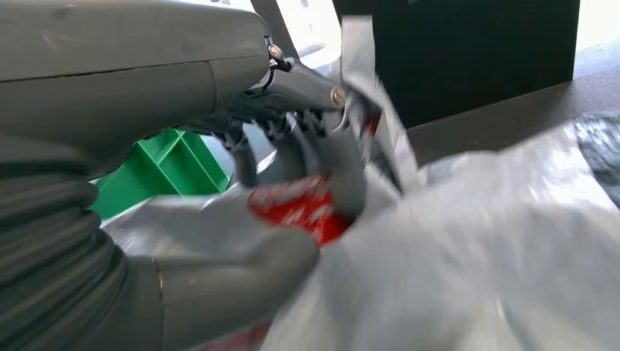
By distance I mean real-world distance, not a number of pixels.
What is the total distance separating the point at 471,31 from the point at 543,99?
76mm

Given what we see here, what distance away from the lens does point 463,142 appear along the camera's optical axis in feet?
0.71

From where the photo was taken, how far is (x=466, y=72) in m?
0.23

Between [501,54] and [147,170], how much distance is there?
274mm

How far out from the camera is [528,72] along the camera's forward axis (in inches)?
8.81

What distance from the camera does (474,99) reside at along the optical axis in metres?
0.24

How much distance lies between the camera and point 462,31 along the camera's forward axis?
8.25 inches

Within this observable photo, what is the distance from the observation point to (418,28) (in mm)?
211

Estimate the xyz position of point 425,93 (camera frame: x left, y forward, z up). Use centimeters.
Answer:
(-8.7, 23.8, 6.0)

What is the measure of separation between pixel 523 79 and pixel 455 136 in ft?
0.22

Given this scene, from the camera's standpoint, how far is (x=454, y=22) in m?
0.21

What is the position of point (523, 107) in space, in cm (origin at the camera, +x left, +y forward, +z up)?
(-15.4, 22.6, 4.8)

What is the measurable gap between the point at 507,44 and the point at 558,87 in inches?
2.30

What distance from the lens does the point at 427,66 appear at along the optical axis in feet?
0.74

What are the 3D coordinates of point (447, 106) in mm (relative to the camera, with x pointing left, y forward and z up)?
(-106, 243, 51)

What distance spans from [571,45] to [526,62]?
2.8 centimetres

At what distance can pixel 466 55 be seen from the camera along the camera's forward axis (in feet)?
0.72
